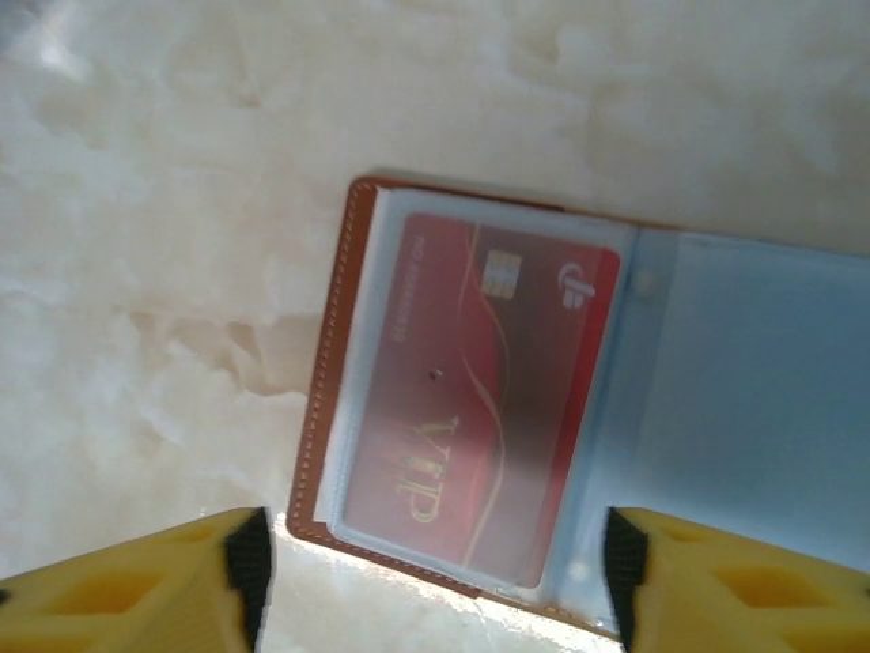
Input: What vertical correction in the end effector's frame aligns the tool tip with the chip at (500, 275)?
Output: The gripper should go 0.028 meters up.
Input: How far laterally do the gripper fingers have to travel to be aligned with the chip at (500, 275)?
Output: Should be 0.016 meters right.
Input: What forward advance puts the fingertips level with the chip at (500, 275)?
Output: Around 0.056 meters to go.
